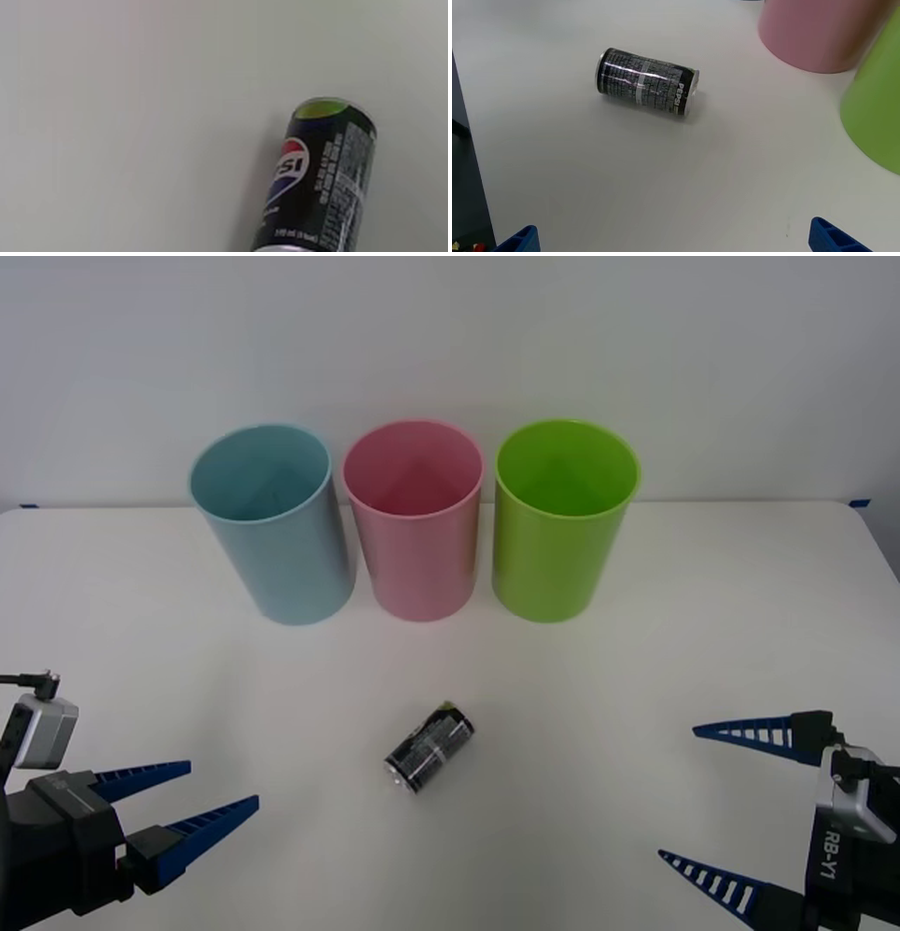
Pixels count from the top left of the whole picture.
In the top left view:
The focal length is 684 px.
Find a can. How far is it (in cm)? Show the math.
Pixel: (315, 195)
Edge pixels: (270, 187), (361, 214)
Apparent size = sqrt((361 - 270)^2 + (214 - 187)^2) = 95 px
Actual size ≈ 5.0 cm
Depth = focal length * actual size / apparent size = 684 * 5.0 / 95 = 36.0 cm
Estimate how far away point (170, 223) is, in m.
0.359
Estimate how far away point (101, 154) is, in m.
0.358
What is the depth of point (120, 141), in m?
0.366
